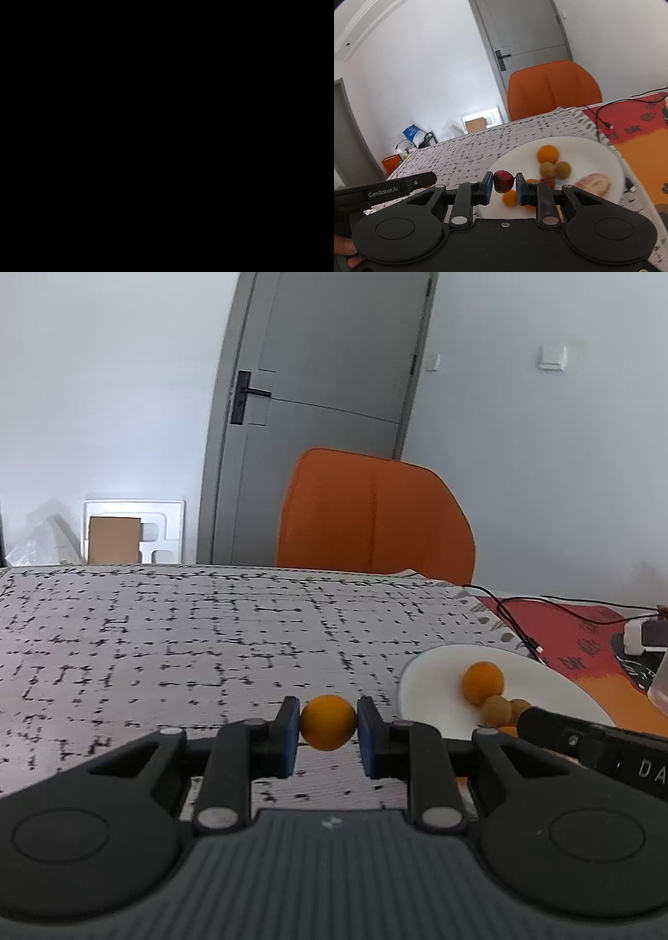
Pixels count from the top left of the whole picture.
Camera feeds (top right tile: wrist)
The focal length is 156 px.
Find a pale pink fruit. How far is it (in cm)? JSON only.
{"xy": [594, 183], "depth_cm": 17.1}
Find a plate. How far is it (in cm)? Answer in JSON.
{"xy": [595, 151], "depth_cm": 21.8}
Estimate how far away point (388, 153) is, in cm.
213.0
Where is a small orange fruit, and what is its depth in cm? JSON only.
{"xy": [509, 198], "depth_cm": 20.6}
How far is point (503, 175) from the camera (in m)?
0.128
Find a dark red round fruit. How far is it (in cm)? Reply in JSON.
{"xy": [503, 181], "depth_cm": 12.4}
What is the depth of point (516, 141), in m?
0.390
